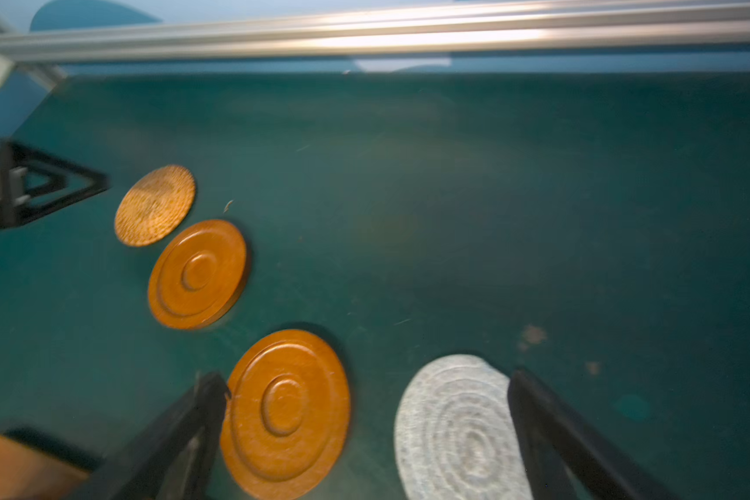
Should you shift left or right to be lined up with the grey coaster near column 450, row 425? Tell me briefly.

right

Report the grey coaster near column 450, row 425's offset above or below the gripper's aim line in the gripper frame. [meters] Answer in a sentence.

Shift 0.130 meters down to line up.

